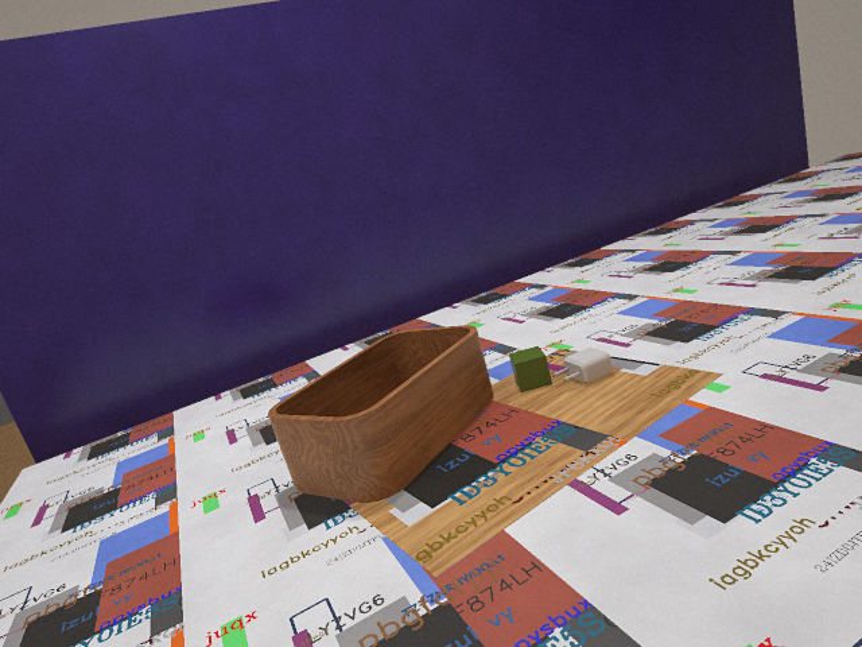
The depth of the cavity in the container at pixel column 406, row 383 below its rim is 67 mm.
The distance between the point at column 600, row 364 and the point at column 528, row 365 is 69 mm.
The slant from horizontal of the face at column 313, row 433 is 90 degrees.
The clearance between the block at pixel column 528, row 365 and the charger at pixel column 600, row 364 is 5 mm.
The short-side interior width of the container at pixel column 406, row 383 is 112 mm.
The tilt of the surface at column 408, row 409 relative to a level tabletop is 90 degrees.
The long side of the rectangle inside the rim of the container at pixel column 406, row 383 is 195 mm.
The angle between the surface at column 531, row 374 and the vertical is 0 degrees.
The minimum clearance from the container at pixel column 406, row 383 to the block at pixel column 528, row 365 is 27 mm.
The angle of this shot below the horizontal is 15 degrees.
